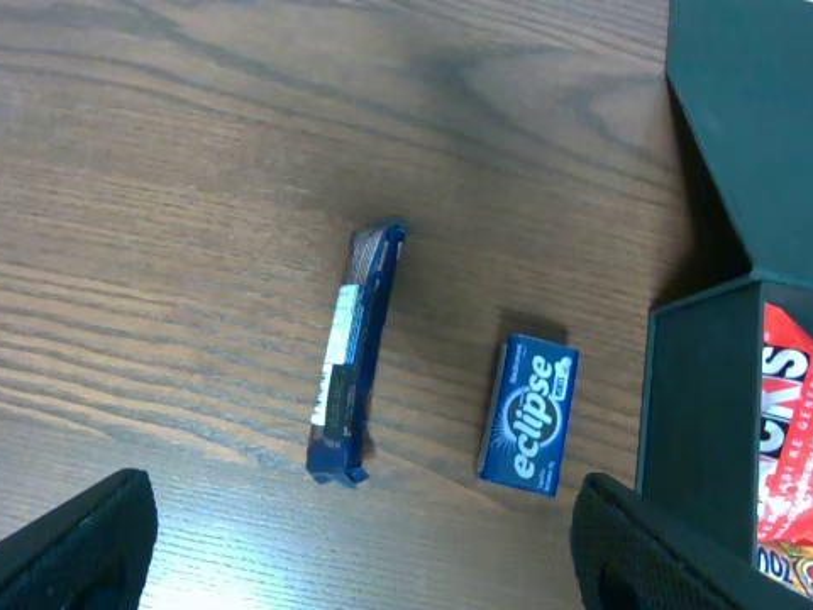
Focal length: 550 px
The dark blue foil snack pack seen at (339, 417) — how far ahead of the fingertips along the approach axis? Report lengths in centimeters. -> 14.5 centimeters
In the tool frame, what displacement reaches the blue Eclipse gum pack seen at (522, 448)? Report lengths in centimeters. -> Right by 8.2 centimeters, down by 11.3 centimeters and forward by 14.6 centimeters
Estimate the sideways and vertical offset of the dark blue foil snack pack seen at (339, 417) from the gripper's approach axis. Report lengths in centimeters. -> Left by 0.9 centimeters and down by 9.4 centimeters
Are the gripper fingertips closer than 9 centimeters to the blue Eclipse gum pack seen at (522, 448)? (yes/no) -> No
